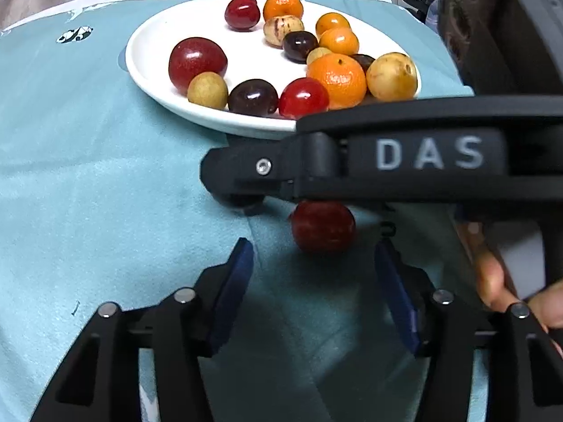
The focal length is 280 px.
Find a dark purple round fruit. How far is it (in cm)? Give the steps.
Pixel: (254, 97)
Opposite edges: (228, 97), (278, 97)
Apparent size = 278 - 228 = 50 px
Actual size ~ 3.0 cm
Depth = focal length * actual size / apparent size = 280 * 3.0 / 50 = 16.8 cm
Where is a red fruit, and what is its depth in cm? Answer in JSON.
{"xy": [194, 56], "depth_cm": 15.2}
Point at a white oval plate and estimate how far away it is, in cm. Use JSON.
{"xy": [251, 56], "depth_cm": 23.2}
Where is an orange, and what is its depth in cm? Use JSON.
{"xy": [281, 4], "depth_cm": 25.2}
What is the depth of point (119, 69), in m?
0.191
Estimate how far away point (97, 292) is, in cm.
9.0
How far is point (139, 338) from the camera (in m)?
0.060
